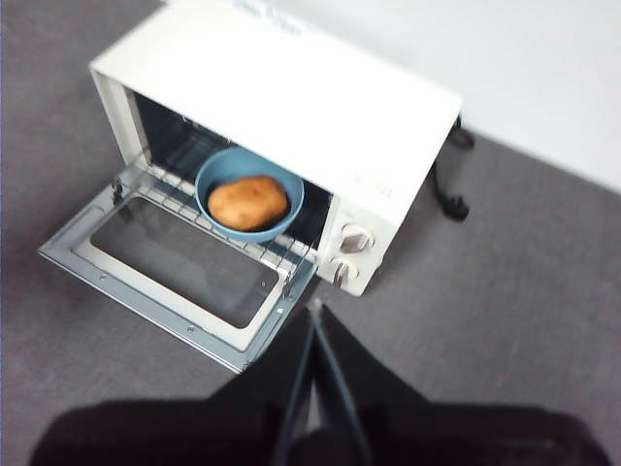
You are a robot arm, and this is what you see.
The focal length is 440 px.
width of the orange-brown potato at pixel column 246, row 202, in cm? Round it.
6 centimetres wide.

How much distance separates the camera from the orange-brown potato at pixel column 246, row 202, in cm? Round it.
It's about 47 centimetres away.

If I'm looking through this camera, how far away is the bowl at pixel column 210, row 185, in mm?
I'd say 505 millimetres.

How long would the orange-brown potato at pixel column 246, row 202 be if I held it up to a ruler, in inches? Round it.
That's around 3 inches.

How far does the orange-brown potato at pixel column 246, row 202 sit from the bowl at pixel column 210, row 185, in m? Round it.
Roughly 0.06 metres in a straight line.

